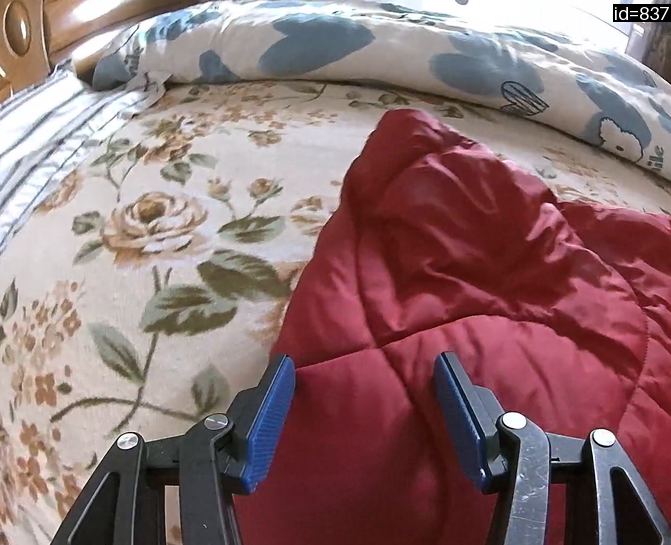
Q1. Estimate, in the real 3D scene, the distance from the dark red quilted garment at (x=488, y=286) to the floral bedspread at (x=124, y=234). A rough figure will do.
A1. 14 in

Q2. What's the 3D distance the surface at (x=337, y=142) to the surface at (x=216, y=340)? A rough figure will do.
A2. 12 in

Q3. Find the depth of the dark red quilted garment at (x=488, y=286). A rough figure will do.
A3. 6 in

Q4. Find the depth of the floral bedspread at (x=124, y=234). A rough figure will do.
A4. 12 in

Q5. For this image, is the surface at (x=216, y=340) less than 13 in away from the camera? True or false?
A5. true

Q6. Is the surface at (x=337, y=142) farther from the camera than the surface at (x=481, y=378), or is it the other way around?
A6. the surface at (x=337, y=142)

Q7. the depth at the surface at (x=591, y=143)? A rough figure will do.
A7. 19 in

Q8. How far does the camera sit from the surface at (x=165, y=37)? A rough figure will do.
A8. 22 in

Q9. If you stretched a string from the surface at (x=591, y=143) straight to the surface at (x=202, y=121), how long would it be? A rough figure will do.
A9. 30 in

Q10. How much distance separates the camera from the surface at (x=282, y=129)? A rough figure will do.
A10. 17 in

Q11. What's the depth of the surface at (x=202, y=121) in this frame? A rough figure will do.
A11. 18 in

